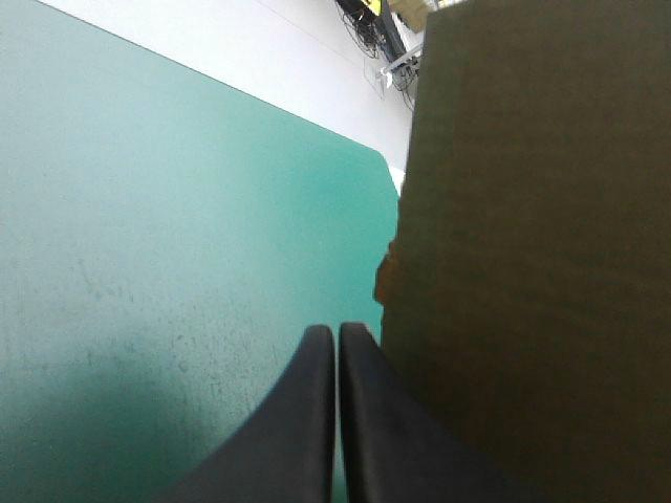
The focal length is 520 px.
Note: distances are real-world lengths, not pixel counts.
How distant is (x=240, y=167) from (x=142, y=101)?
0.138 metres

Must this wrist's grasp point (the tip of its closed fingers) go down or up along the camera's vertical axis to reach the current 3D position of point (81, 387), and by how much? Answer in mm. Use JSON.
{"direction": "down", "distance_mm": 81}

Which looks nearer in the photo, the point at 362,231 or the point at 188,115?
the point at 188,115

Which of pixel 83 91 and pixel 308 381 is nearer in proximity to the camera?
pixel 308 381

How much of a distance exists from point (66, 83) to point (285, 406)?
0.473 meters

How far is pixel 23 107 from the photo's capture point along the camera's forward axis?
0.420 metres

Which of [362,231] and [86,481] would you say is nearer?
[86,481]

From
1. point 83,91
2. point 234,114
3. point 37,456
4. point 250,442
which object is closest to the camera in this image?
point 250,442

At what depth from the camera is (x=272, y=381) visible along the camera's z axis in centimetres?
51.9

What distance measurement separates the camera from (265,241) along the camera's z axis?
60.6 centimetres

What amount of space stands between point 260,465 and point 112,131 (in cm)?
47.7

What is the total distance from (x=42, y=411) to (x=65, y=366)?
3.3cm

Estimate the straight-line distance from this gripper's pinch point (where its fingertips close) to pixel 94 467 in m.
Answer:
0.307

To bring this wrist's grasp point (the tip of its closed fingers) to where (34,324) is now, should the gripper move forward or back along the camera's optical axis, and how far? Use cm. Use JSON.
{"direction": "forward", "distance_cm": 23.7}

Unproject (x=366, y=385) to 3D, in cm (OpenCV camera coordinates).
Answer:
(0.6, 2.7, 8.8)

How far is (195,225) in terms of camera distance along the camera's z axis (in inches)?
20.53

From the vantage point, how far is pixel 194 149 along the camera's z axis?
1.868 ft

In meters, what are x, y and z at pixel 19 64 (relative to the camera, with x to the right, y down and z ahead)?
(-0.258, -0.134, 0.434)

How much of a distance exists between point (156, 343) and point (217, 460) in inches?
15.31

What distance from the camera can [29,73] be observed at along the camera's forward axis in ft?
1.439

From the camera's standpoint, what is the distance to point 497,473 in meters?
0.063

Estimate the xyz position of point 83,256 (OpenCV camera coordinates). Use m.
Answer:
(-0.194, 0.024, 0.408)

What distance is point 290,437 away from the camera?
73mm

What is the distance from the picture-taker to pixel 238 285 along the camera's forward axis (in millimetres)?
537

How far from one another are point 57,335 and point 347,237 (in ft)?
1.528

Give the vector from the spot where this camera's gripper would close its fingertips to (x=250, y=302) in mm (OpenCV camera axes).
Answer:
(-87, 49, 421)

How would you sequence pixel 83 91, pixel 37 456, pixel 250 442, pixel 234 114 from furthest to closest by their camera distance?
1. pixel 234 114
2. pixel 83 91
3. pixel 37 456
4. pixel 250 442
